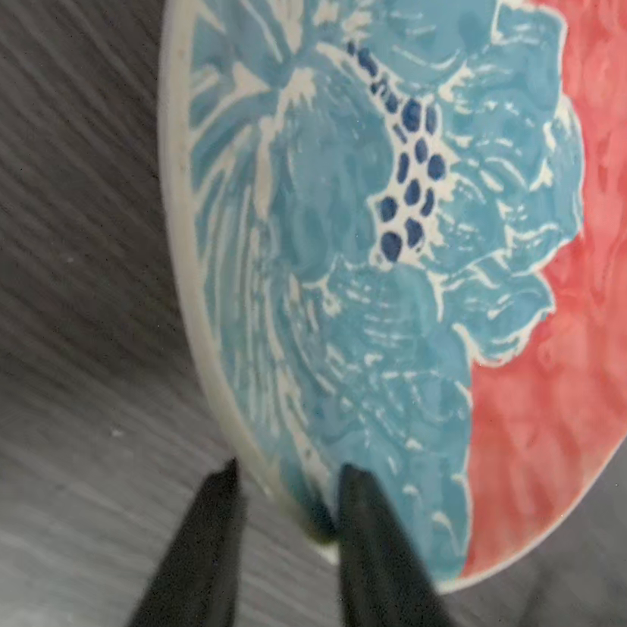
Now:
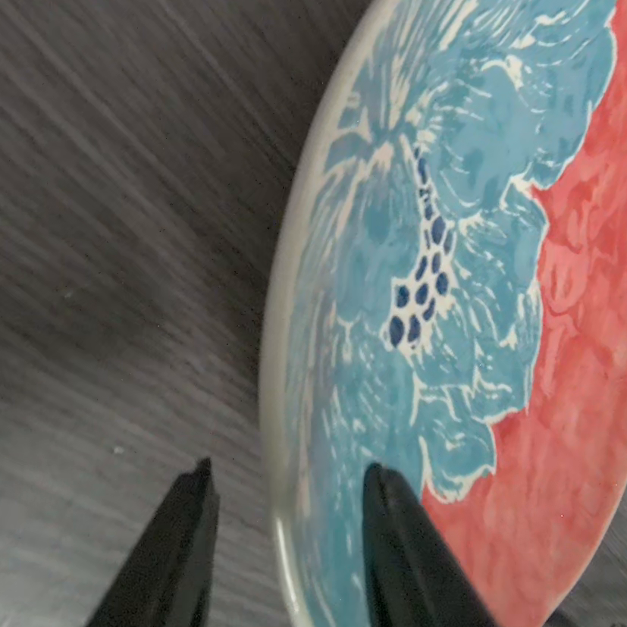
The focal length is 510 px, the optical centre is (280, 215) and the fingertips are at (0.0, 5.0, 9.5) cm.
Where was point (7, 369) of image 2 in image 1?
[1, 336]
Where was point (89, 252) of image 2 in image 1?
[95, 215]
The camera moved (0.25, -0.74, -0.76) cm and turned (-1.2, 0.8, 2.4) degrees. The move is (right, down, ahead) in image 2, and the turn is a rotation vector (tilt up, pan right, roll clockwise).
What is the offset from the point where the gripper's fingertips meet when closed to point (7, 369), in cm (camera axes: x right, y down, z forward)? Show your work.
Match in image 1: (1, 336)
Lens distortion: small, but non-square pixels can throw off triangulation
Depth ~ 9.7 cm
Right of the camera = (x - centre x) * depth / focal length = (7 - 280) * 9.7 / 510 = -5.2 cm
Down from the camera = (y - centre y) * depth / focal length = (369 - 215) * 9.7 / 510 = 2.9 cm
Offset = (right, down, depth) - fingertips = (-5.2, 2.9, 9.7) - (0.0, 5.0, 9.5) = (-5.2, -2.1, 0.2) cm
Would the fingertips close on that exact spot? no
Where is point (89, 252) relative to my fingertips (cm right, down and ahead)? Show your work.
Match in image 1: (95, 215)
Lens distortion: small
Without the rotation = (95, 215) rotated by (1.2, -0.8, -2.4) degrees = (87, 212)
Parallax in y = 212 - 252 = -40 px
Pixels from centre = 212 - 215 = -3 px
Depth = (focal length * move down - pixels from centre * move ahead) / parallax = (510 * (-0.74) - (-3) * (-0.76)) / (-40) = (-377.4 - 2.28) / (-40) = -379.68 / (-40) = 9.5 cm
Right of the camera = (x - centre x) * depth / focal length = (89 - 280) * 9.5 / 510 = -3.6 cm
Down from the camera = (y - centre y) * depth / focal length = (252 - 215) * 9.5 / 510 = 0.7 cm
Offset = (right, down, depth) - fingertips = (-3.6, 0.7, 9.5) - (0.0, 5.0, 9.5) = (-3.6, -4.3, 0.0) cm
Would the fingertips close on that exact spot? no
